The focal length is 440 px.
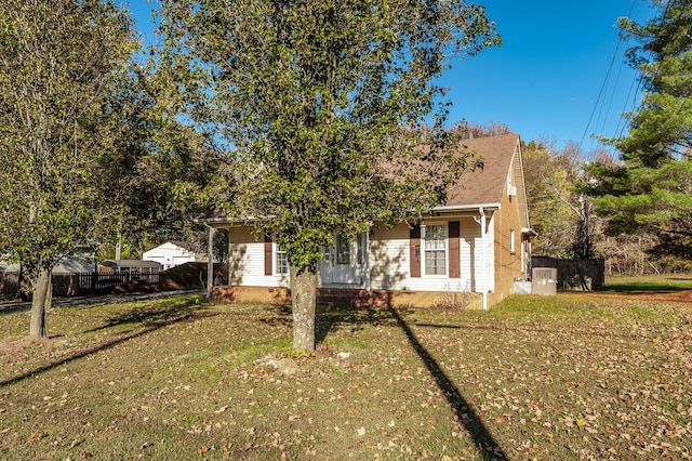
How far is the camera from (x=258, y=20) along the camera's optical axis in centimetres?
600

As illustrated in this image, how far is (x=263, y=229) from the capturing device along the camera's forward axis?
6934 millimetres

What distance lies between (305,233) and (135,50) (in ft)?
23.9

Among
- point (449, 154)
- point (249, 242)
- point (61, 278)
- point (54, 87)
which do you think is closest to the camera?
point (449, 154)

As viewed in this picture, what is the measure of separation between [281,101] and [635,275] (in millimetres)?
34051

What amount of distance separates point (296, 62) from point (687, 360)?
754 cm

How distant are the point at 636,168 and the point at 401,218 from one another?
38.9ft

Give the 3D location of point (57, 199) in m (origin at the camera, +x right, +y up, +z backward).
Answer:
(-5.48, 0.59, -8.39)

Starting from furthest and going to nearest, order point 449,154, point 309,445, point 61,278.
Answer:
point 61,278, point 449,154, point 309,445

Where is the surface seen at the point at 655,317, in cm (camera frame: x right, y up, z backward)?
(770, -216, -1098)

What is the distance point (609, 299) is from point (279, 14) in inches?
555

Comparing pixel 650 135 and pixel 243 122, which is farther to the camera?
pixel 650 135

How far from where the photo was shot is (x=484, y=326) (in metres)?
9.96

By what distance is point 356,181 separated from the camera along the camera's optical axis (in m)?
5.94

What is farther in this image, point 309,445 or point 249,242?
point 249,242

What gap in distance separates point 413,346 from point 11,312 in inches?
517

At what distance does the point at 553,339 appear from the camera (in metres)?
8.56

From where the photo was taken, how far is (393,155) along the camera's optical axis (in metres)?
6.57

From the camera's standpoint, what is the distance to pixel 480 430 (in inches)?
177

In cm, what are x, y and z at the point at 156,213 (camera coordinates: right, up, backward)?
(-695, 61, -1617)

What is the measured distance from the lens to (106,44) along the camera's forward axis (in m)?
9.92

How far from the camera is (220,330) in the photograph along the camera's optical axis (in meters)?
9.91

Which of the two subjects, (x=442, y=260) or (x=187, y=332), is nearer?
(x=187, y=332)
